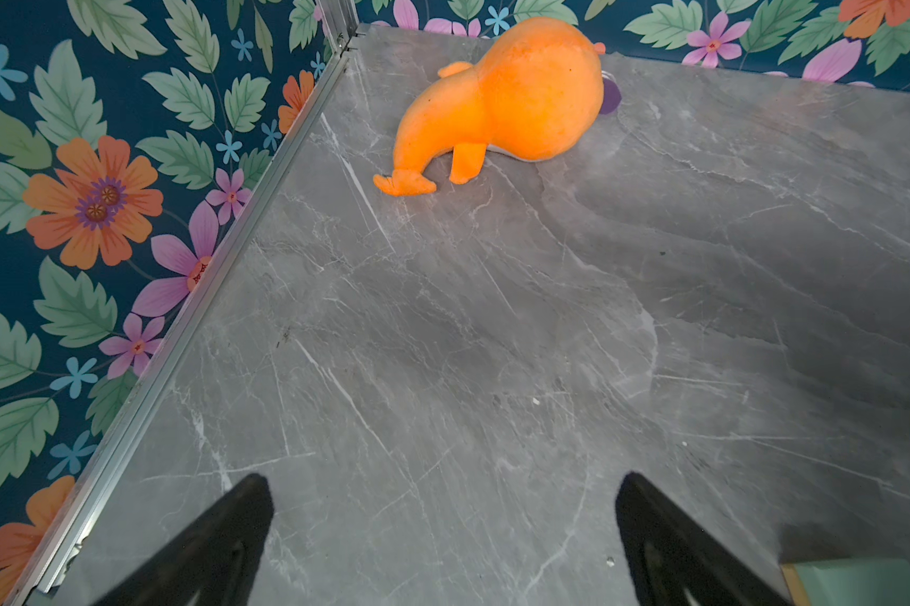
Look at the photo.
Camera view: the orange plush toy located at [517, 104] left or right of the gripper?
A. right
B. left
A
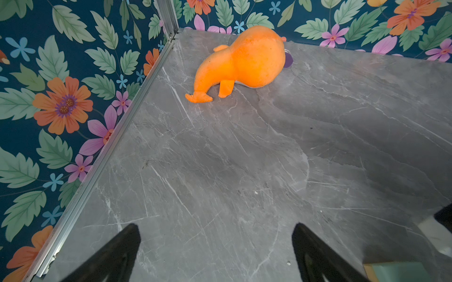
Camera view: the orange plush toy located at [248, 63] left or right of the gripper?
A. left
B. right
B
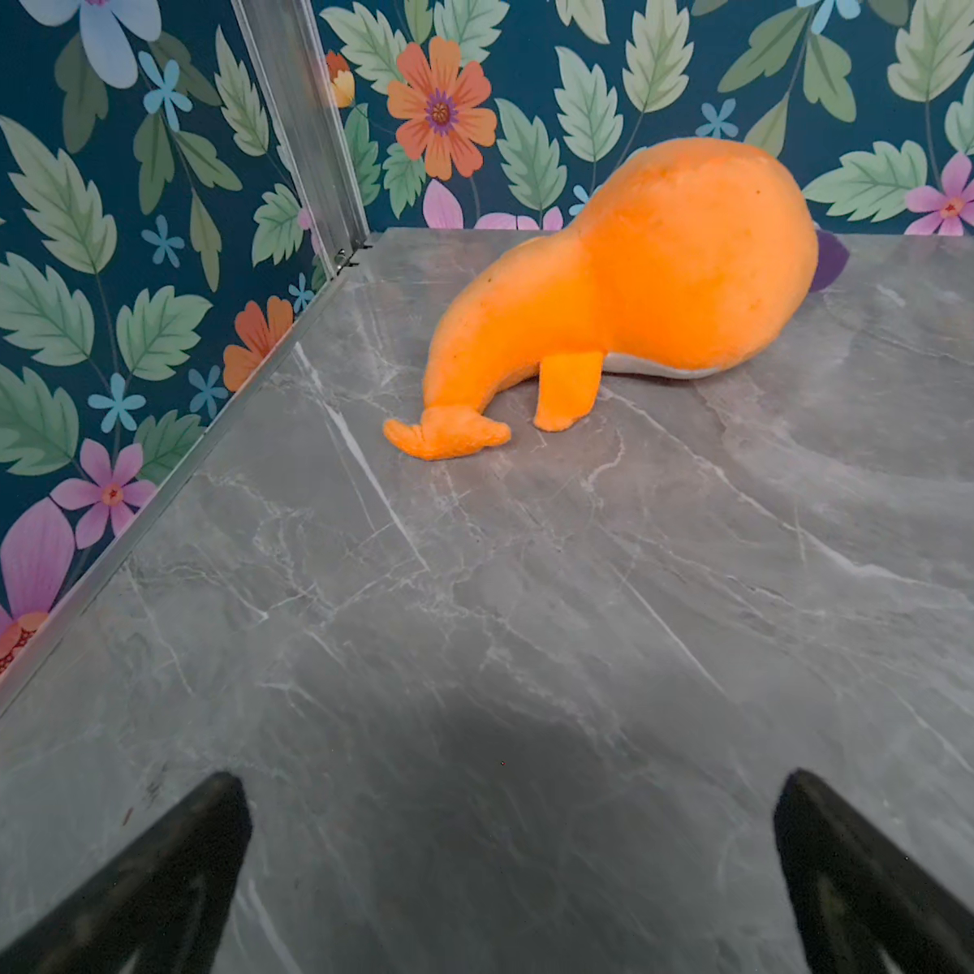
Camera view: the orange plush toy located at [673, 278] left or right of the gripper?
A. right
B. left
A
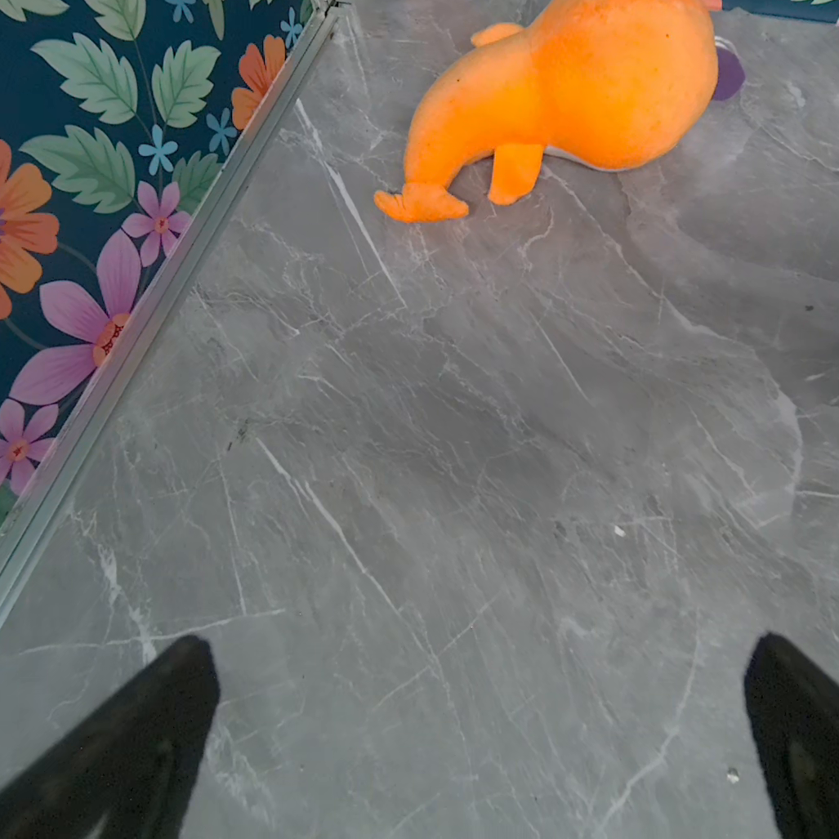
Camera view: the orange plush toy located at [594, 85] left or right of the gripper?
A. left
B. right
B
